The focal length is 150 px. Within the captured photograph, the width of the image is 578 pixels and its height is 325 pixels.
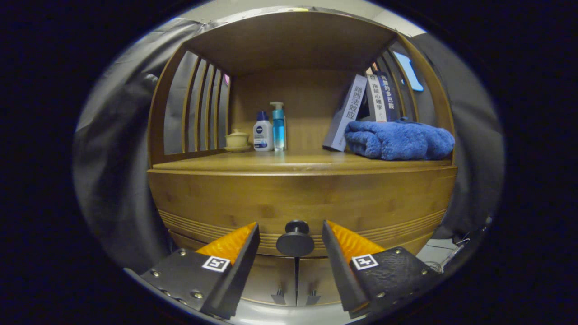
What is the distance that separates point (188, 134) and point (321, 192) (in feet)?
1.13

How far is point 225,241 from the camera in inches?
3.88

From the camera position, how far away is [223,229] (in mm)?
178

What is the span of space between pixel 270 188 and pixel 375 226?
0.15 m

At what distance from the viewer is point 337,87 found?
456 millimetres

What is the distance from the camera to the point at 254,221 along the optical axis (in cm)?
17.1

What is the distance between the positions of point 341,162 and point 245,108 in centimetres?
48.2

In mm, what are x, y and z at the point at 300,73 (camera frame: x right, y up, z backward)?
(29, 416, -455)

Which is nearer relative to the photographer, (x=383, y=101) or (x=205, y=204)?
(x=205, y=204)

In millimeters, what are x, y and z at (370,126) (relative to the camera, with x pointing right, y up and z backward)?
(112, 69, -183)

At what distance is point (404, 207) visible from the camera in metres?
0.15

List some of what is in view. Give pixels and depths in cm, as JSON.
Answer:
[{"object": "small white bottle", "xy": [263, 132], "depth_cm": 41.9}]

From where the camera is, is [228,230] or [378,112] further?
[378,112]

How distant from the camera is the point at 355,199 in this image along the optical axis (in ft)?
0.52

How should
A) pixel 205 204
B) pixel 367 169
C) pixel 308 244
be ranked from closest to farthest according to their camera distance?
pixel 308 244 → pixel 367 169 → pixel 205 204

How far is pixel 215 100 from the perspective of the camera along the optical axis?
15.35 inches

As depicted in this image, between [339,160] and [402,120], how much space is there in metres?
0.24

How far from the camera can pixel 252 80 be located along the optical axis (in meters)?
0.47
